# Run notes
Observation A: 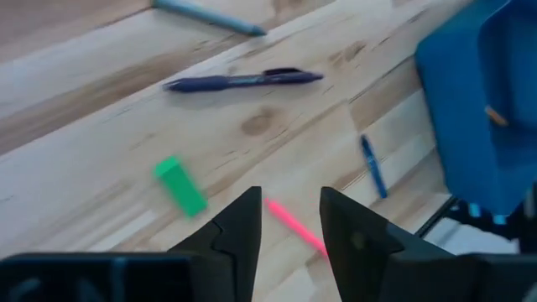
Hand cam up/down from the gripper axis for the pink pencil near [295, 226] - Down.
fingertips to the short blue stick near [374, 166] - 9.2 in.
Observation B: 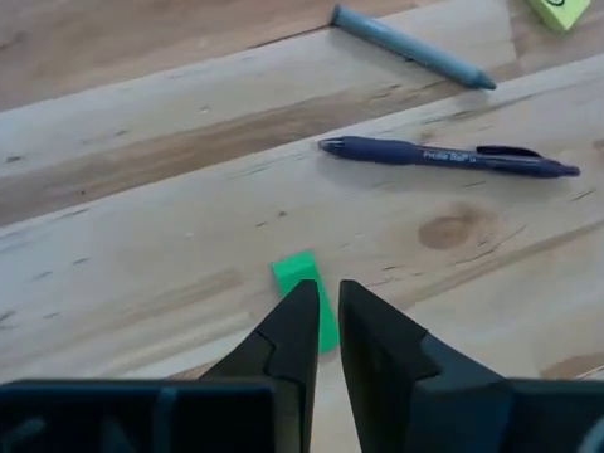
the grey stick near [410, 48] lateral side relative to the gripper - Right.
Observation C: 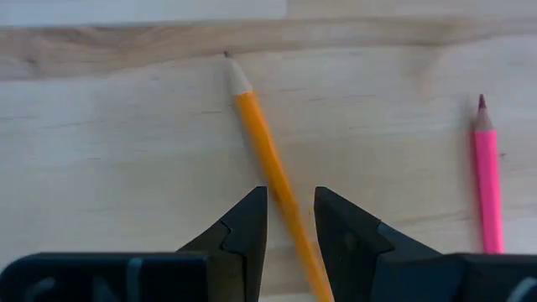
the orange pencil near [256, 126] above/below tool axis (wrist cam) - 1.2 in up.
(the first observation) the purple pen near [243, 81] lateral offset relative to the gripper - 1.3 in to the left.
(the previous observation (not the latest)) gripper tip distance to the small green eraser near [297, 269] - 3.4 in.
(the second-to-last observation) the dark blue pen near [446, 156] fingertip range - 4.8 in.
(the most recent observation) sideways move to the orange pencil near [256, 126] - 0.6 in to the left.
